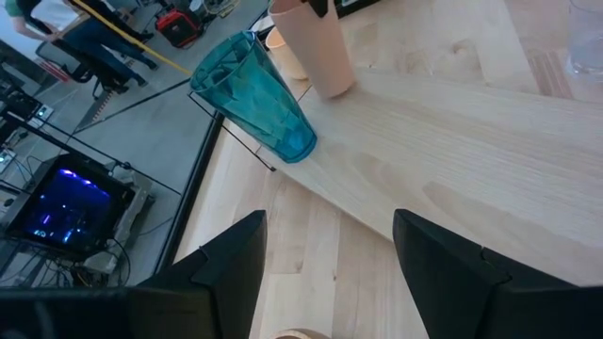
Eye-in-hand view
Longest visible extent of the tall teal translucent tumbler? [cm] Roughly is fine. 16
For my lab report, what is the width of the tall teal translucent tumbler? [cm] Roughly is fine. 7
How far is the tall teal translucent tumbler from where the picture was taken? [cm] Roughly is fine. 30
